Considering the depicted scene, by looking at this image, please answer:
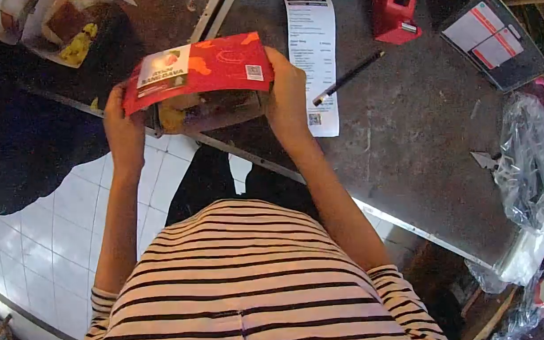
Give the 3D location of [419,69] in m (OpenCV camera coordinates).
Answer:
(0.286, -0.202, 0.452)

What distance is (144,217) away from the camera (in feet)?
4.23

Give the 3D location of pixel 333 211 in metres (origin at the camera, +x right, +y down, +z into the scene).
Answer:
(0.076, 0.050, 0.327)

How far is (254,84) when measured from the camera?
0.952ft

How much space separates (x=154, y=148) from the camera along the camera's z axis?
1.20 metres

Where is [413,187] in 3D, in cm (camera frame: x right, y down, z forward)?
(29.4, 3.1, 51.4)

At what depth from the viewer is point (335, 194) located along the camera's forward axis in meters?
0.33

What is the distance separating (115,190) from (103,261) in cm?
9.2

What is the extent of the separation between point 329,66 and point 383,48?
0.383ft

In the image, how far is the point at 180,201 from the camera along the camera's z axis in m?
0.55

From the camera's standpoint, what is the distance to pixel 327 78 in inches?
17.22

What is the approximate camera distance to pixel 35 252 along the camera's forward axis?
49.80 inches

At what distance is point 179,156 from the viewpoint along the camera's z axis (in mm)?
1205

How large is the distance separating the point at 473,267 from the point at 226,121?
39.77 inches

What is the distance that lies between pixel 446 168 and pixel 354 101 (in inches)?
10.63

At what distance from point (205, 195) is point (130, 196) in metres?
0.32

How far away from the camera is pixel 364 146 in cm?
47.7

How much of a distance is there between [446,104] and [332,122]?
268 millimetres
